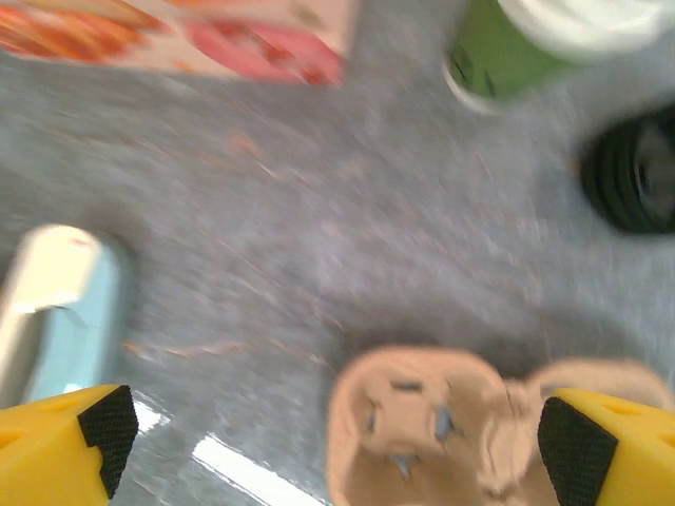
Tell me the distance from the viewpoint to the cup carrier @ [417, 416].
27.4 cm
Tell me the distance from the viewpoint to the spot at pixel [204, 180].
27.3 cm
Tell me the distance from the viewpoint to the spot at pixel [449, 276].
28.5 cm
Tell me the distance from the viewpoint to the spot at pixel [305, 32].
22.3 cm
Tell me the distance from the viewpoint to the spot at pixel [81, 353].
22.7 cm
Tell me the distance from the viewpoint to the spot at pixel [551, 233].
29.3 cm
